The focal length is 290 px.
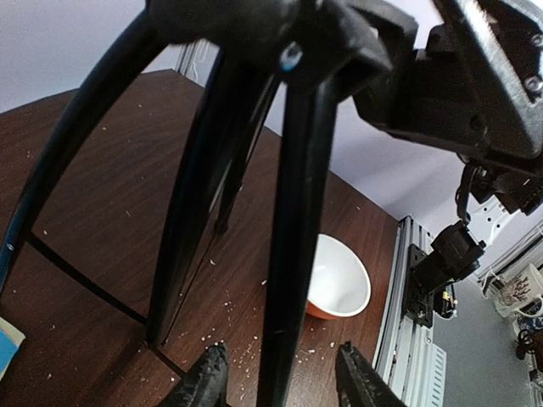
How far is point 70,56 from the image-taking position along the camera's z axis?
0.384 meters

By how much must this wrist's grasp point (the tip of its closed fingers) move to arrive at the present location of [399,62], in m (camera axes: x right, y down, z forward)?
(0.059, -0.127, 0.028)

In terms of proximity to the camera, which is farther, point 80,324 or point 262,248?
point 262,248

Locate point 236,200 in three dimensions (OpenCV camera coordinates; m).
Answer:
(-0.066, -0.017, 0.431)

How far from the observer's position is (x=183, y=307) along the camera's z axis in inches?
10.94

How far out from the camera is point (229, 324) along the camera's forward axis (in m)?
0.289

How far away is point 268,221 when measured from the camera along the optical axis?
428 millimetres

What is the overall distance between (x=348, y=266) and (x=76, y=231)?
34.3 cm

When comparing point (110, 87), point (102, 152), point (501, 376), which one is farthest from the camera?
point (501, 376)

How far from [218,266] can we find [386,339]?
0.259m

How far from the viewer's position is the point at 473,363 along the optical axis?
39.8cm

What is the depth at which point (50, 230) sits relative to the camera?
0.829ft

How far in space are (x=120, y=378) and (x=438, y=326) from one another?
48.8cm

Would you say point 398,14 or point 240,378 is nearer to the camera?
point 398,14

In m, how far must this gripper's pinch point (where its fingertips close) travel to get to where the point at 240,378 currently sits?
0.198

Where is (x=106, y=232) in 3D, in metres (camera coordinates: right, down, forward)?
(-0.202, 0.024, 0.290)

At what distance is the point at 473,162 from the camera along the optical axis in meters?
0.140

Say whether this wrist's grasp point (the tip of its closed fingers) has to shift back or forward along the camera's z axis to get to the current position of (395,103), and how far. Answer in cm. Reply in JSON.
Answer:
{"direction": "forward", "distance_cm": 3.6}

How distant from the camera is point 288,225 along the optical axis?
0.072 meters

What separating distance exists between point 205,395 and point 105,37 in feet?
2.079

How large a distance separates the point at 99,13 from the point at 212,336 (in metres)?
0.583

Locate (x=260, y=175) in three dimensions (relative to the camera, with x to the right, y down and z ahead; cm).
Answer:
(-3.5, -6.5, 50.2)

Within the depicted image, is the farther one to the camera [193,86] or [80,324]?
[193,86]

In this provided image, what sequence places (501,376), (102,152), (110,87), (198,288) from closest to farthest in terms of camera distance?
(110,87)
(198,288)
(102,152)
(501,376)

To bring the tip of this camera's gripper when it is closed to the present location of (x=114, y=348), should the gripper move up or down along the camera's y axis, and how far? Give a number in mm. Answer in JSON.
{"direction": "down", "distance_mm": 75}

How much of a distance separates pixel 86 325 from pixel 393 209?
667 millimetres

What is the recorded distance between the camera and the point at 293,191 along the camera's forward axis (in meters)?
0.068
